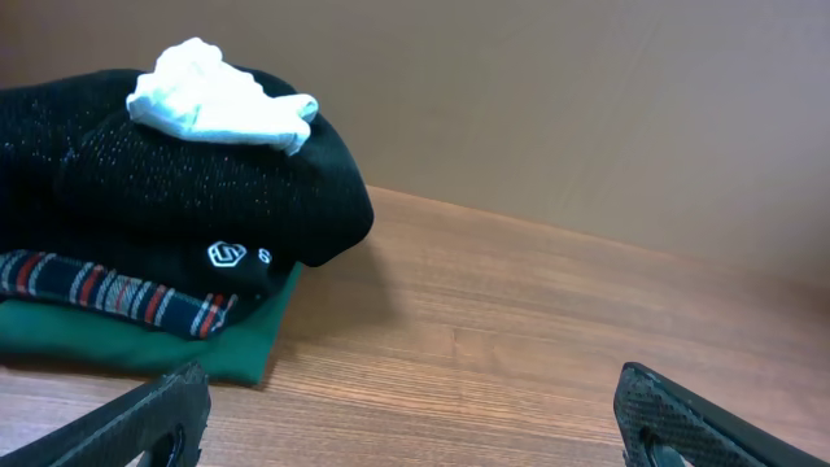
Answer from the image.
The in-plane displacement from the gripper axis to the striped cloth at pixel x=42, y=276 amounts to 22.8 centimetres left and 6.3 centimetres down.
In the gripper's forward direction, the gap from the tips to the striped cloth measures 14.6 centimetres.
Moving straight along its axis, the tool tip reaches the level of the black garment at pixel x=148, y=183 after 15.9 centimetres.
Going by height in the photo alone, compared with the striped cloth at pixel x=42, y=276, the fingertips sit lower.
